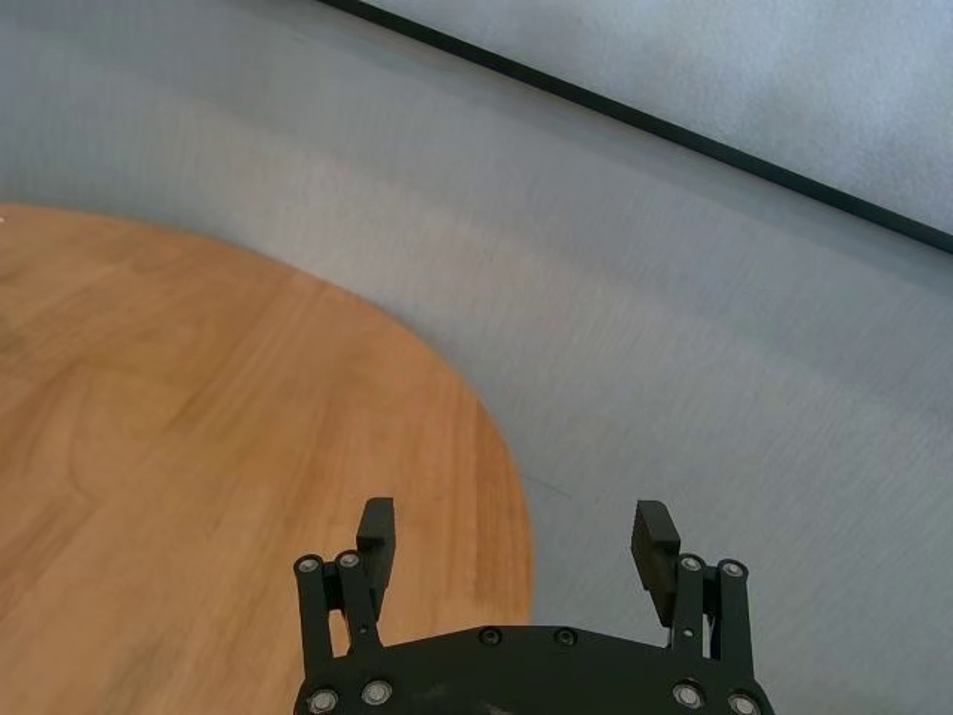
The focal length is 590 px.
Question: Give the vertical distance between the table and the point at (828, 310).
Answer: 16.2 centimeters.

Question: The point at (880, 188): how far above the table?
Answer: 26.0 centimeters.

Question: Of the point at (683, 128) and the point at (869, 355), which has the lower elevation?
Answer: The point at (869, 355).

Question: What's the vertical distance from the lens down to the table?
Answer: 25.4 centimeters.

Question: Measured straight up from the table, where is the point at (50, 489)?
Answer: 0.0 centimeters.

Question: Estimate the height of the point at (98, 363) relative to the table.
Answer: 0.0 centimeters.

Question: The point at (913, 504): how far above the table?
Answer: 3.2 centimeters.

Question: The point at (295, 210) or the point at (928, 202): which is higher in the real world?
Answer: The point at (928, 202).

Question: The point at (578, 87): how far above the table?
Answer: 25.0 centimeters.

